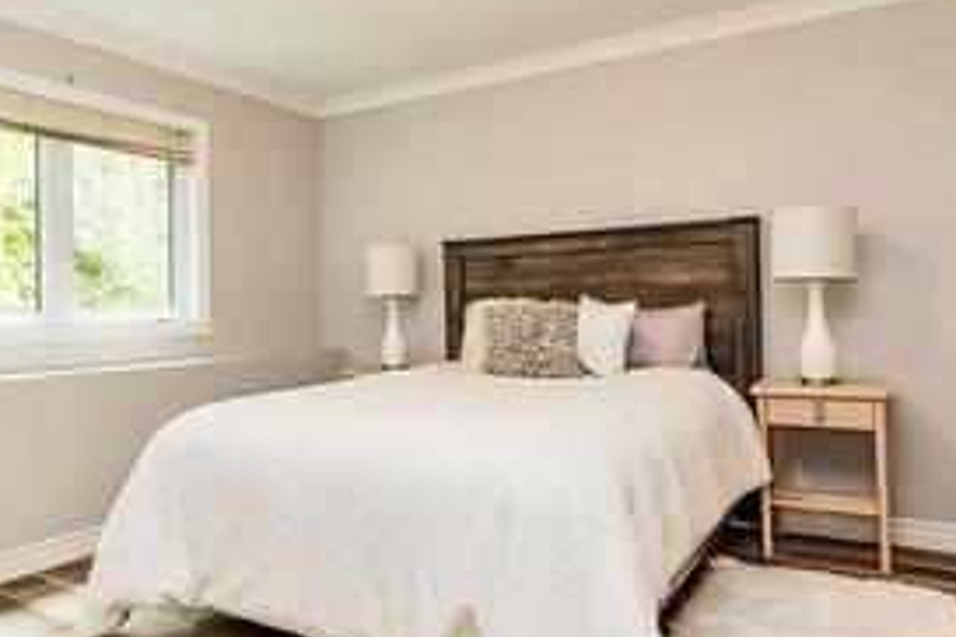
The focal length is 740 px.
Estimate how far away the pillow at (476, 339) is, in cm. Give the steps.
Endpoints: (480, 299), (470, 368)
Actual size ≈ 34.7 cm
Size in pixels = √((480 - 470)² + (368 - 299)²) = 70 px
Depth = focal length · actual size / size in pixels = 740 · 34.7 / 70 = 366.8 cm
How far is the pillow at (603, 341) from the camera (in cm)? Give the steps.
Endpoints: (604, 301), (604, 376)
Actual size ≈ 33.6 cm
Size in pixels = 376 - 301 = 75 px
Depth = focal length · actual size / size in pixels = 740 · 33.6 / 75 = 331.5 cm
